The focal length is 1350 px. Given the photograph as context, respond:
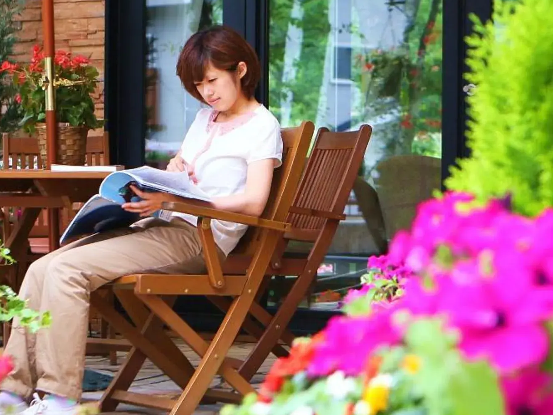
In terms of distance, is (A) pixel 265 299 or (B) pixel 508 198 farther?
(A) pixel 265 299

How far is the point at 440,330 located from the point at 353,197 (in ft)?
16.8

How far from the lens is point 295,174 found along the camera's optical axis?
426cm

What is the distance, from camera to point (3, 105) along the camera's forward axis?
7262 mm

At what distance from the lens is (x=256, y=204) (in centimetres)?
429

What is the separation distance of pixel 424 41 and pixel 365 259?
41.9 inches

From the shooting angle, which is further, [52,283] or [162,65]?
[162,65]

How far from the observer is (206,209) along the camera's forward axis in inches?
159

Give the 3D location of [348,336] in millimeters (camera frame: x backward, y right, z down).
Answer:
(-1423, 75, 134)

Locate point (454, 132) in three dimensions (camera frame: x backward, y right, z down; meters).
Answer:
(-6.16, 0.81, -0.34)

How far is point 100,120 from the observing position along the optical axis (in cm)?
683

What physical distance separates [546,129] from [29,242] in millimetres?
4922

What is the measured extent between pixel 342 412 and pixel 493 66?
441 millimetres

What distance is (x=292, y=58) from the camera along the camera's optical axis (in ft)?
21.7

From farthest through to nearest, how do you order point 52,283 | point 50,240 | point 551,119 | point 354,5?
point 354,5 > point 50,240 > point 52,283 > point 551,119

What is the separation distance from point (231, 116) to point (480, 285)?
11.5 feet

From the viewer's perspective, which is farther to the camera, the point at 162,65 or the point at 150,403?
the point at 162,65

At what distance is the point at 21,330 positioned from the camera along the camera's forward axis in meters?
4.12

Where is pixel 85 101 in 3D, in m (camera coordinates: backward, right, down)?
(-6.60, -0.93, -0.52)

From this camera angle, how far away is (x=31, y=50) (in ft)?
23.8

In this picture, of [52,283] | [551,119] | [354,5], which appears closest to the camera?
[551,119]

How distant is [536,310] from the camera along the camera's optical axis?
43.1 inches

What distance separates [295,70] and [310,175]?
1765mm
